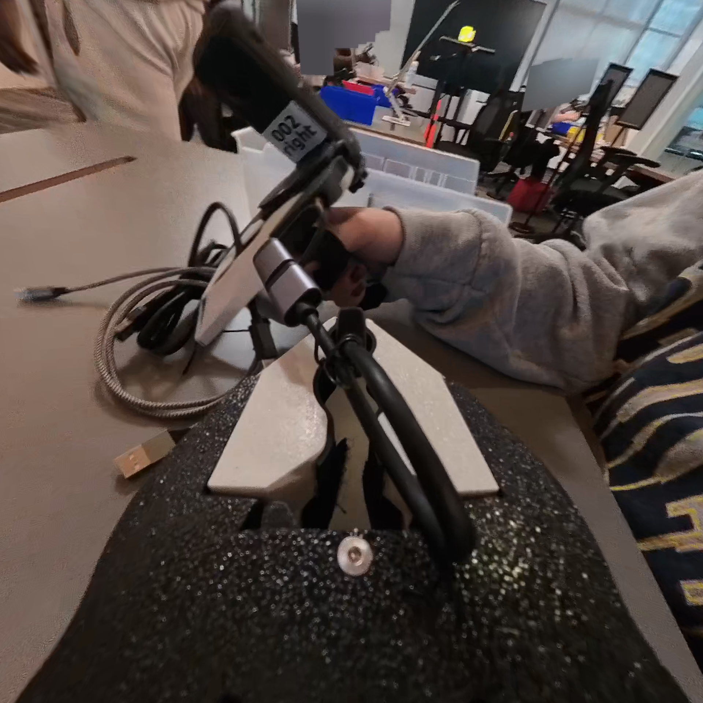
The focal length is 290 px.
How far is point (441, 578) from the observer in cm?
4.7

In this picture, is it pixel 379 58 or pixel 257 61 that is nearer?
pixel 257 61

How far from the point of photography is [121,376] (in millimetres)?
192

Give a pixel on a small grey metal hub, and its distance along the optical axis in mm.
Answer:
(287,274), 105 mm

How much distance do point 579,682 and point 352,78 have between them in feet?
9.71

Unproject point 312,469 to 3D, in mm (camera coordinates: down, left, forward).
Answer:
(28, 9, 69)

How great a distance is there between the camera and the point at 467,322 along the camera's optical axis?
26.2 centimetres

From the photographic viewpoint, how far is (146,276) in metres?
0.27

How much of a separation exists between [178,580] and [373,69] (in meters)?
4.16

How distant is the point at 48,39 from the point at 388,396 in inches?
42.21

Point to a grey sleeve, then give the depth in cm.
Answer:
(494, 296), 24.7 cm

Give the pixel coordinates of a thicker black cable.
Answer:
(410,422)

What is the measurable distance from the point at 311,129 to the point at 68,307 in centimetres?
22.3

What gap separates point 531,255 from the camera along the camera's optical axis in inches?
10.02

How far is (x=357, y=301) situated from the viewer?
0.24m

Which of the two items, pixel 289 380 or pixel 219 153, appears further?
pixel 219 153

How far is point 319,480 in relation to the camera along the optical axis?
72 millimetres

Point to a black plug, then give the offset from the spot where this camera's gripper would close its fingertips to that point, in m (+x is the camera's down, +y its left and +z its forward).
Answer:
(264,337), offset (0.006, 0.054, 0.032)

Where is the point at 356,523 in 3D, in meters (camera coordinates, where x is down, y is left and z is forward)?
(0.092, -0.003, 0.157)

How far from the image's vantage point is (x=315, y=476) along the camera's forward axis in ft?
0.23

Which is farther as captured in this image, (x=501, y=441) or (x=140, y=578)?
(x=501, y=441)
